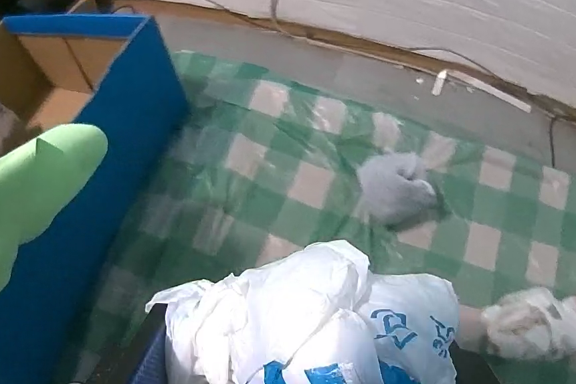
1. If the camera swivels sideways, in which direction, right or left, does the grey cloth ball get centred before it is lost?
a) right b) left
a) right
2. Is it true that the grey cloth ball is anywhere but the left half of the image?
a) yes b) no
a) yes
